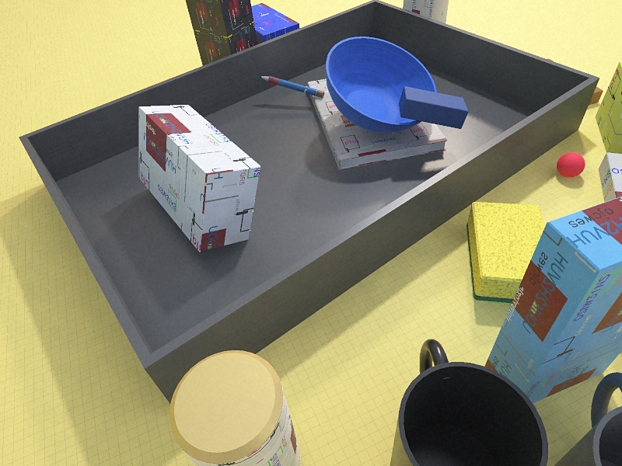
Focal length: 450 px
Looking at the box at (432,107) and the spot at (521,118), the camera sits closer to the box at (432,107).
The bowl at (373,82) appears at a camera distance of 0.637 metres.
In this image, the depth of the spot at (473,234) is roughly 0.457 metres.
